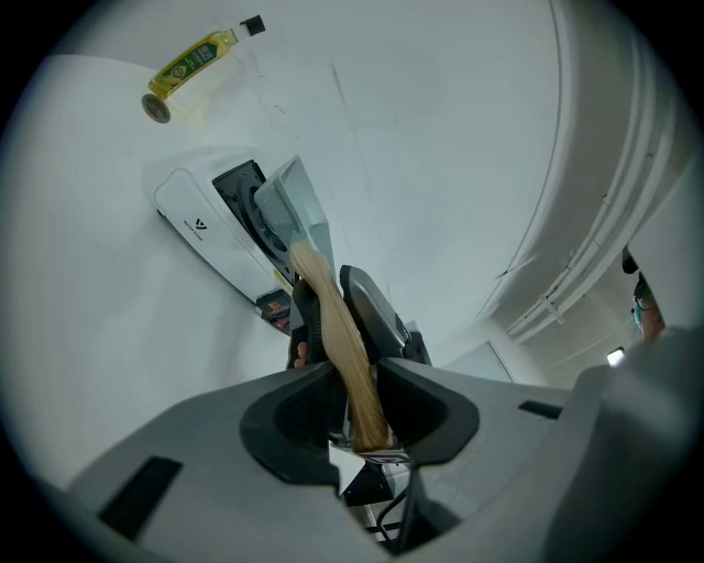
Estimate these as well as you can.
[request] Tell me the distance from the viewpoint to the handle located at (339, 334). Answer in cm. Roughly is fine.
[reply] 10 centimeters
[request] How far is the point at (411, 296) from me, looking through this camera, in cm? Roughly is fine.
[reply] 91 centimeters
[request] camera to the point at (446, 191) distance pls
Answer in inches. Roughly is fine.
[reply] 19 inches
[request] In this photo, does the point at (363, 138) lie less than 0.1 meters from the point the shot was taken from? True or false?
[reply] false
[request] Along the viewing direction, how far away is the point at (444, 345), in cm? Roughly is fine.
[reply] 219 centimeters
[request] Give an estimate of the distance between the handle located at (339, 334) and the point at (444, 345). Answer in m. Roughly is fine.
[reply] 2.67 meters
